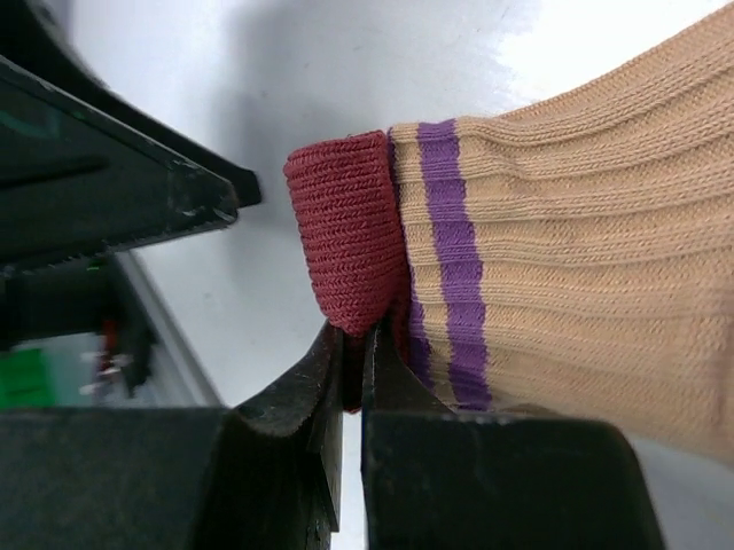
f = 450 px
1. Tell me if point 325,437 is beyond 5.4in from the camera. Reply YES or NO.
NO
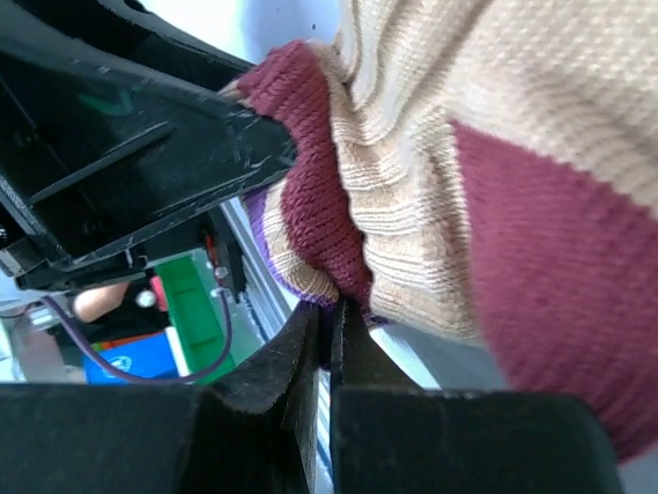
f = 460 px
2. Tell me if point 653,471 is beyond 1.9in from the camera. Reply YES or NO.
YES
